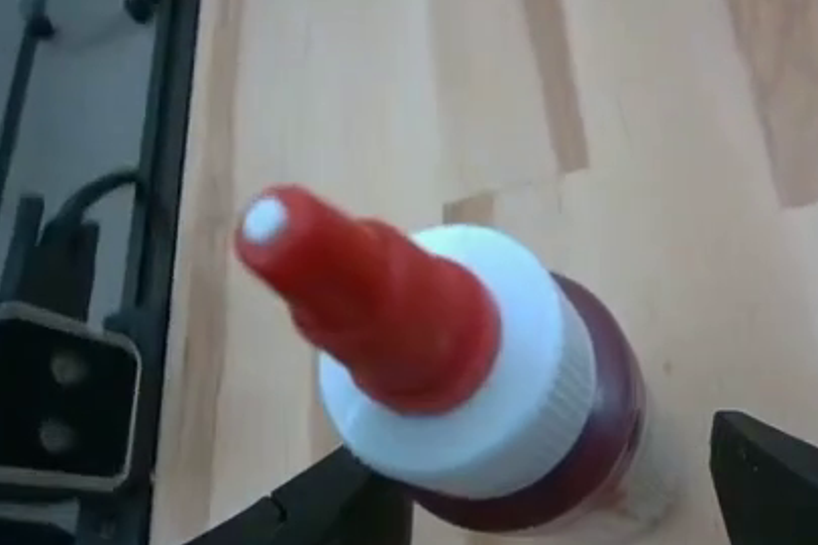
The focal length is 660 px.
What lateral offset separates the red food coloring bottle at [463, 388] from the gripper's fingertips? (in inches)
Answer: left by 0.6
